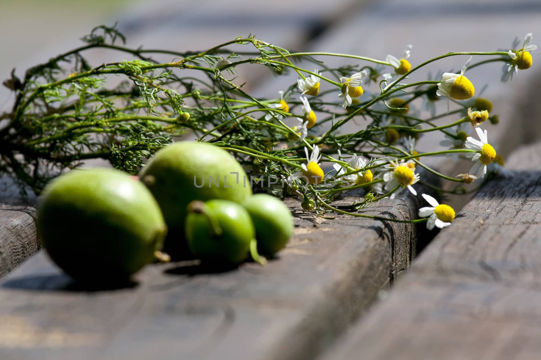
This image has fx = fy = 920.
Query: Can I get the width of the unripe green walnut at <100, 225>?
Result: 3.7 centimeters
Query: What's the span of the green fruit stem at <206, 213> along its longest direction?
Result: 1.4 centimeters
Query: Give me a length estimate for the chamomile flower at <480, 153>.
Result: 2.0 centimeters
Query: distance camera the green fruit stem at <206, 213>
Result: 29.8 centimeters
Query: Find which of the unripe green walnut at <100, 225> and the chamomile flower at <480, 153> lies farther from the camera.
Result: The chamomile flower
